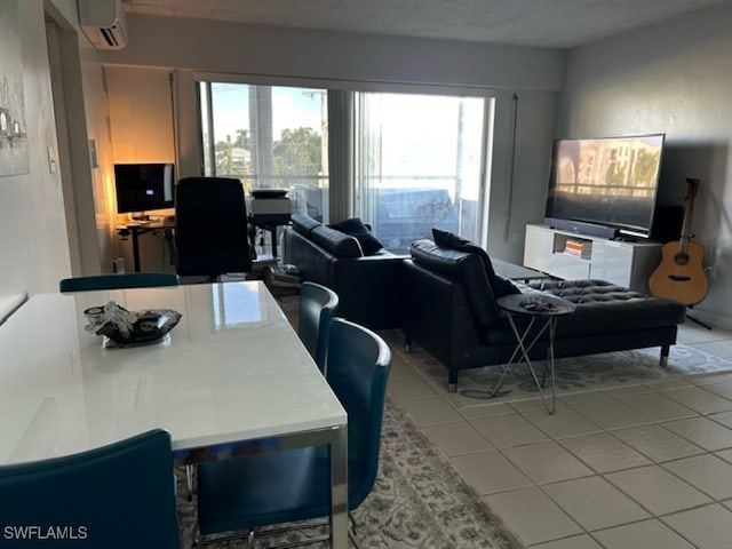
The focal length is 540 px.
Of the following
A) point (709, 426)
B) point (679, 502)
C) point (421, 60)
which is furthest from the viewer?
point (421, 60)

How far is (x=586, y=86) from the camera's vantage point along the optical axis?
5.89 meters

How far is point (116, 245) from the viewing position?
501 centimetres

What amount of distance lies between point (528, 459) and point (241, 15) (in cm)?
439

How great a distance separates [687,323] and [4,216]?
4.81 metres

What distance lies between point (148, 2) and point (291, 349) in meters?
4.21

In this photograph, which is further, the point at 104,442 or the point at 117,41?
the point at 117,41

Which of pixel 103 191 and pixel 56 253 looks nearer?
pixel 56 253

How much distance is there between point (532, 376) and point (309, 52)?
3879 mm

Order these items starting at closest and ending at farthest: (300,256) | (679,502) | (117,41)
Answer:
(679,502) < (117,41) < (300,256)

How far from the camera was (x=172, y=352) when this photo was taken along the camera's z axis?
144 centimetres

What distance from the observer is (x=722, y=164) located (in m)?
4.38

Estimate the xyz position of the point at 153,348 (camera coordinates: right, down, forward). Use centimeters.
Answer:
(-58, 20, 148)

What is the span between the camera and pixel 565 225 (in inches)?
227

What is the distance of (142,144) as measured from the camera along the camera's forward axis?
16.9ft

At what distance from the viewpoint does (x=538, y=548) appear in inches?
72.6

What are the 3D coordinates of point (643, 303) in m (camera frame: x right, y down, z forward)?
(1.72, 0.18, 3.34)

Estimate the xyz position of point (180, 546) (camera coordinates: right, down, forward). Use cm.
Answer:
(-35, 50, 100)

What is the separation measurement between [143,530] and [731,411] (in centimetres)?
307

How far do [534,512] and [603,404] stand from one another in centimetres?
117

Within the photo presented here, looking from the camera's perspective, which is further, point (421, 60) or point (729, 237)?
point (421, 60)

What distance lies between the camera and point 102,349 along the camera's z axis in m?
1.46

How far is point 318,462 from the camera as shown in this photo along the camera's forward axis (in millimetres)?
1482
